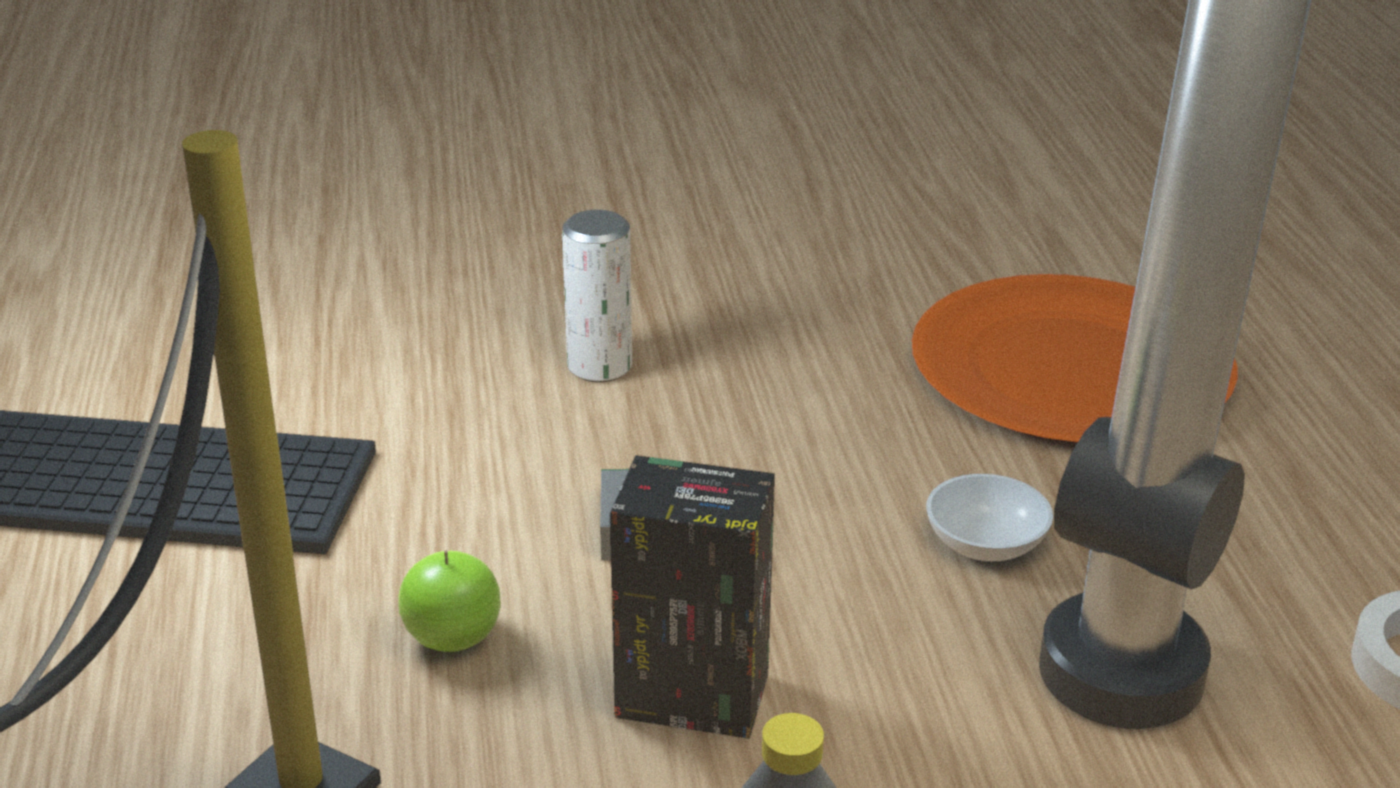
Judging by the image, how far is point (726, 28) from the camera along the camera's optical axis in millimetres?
2205

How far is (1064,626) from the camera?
1.258 m

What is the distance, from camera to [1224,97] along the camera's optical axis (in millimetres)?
1039

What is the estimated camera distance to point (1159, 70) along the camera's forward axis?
6.928 feet

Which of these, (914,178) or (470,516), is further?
(914,178)

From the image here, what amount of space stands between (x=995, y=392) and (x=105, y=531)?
689 mm

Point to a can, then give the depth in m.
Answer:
(597, 295), 1.521 m

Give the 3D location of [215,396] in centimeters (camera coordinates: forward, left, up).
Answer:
(154.8, 38.7, -0.2)

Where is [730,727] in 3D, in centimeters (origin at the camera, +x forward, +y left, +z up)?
(121.5, -1.9, -20.9)

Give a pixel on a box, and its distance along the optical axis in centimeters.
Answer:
[691,594], 116.4 centimeters

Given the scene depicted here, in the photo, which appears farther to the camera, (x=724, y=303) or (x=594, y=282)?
(x=724, y=303)

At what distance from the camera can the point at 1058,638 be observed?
1.248 meters

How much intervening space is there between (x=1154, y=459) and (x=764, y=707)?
0.971 feet

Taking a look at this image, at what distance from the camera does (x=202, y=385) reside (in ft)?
3.207

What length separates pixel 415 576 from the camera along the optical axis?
1.263 m

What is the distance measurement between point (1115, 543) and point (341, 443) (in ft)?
1.968

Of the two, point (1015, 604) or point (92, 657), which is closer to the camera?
point (92, 657)

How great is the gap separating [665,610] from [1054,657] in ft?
0.845

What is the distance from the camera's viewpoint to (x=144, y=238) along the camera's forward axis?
177.2cm
